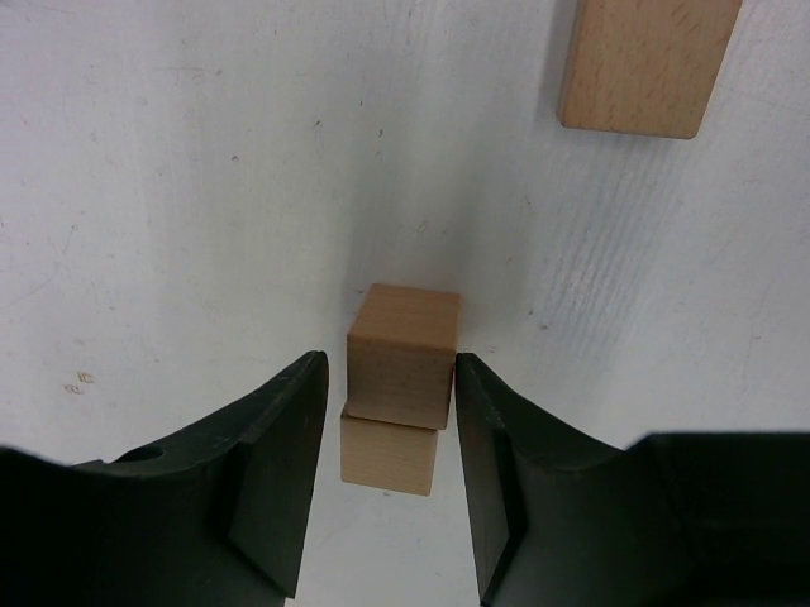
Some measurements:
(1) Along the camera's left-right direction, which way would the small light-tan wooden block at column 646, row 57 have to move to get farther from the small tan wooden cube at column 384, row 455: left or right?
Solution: right
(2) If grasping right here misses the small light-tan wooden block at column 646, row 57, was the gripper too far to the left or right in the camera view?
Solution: left
